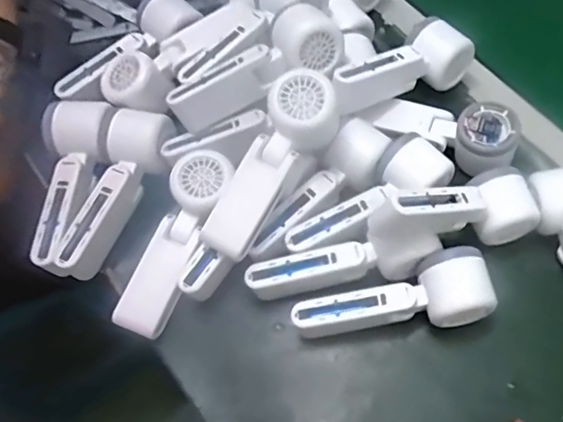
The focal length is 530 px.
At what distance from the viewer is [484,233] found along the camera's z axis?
0.44 meters

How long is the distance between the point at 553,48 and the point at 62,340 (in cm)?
116.3

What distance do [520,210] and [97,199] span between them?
14.46 inches

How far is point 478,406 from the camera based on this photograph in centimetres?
40.9

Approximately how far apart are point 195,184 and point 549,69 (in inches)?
41.45

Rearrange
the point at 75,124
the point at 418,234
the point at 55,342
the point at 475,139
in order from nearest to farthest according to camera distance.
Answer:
the point at 418,234, the point at 475,139, the point at 75,124, the point at 55,342

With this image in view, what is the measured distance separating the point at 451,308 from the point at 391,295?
0.05 meters

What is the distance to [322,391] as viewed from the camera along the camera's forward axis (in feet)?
1.43

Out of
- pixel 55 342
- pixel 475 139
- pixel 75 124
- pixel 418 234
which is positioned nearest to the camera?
pixel 418 234

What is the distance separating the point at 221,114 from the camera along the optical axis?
1.662ft

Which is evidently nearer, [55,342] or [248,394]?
[248,394]

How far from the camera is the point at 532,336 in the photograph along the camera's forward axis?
0.43 m

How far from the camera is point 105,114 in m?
0.51

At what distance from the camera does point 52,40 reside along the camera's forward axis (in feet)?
1.85

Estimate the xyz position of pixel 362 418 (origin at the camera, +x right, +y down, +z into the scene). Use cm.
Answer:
(6.6, 16.8, 41.9)

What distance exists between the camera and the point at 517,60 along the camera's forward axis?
3.897 ft

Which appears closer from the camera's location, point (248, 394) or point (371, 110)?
point (248, 394)

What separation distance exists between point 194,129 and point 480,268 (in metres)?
0.28

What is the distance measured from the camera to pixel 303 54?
482 millimetres

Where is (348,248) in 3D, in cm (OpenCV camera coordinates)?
(5.8, 3.2, 44.2)

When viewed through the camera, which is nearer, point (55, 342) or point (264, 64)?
point (264, 64)

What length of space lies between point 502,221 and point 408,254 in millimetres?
88

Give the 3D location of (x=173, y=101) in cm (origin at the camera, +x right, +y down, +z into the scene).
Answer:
(-9.2, -9.6, 49.1)
